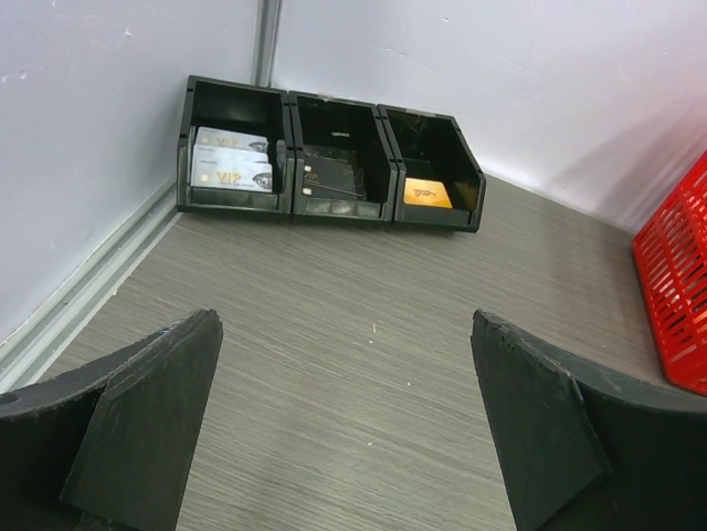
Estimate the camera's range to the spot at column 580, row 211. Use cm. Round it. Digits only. 70
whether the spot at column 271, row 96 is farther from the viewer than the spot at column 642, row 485 Yes
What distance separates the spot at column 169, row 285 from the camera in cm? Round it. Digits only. 42
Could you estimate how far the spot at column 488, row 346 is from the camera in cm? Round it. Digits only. 13
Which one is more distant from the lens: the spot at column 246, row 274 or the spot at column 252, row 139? spot at column 252, row 139
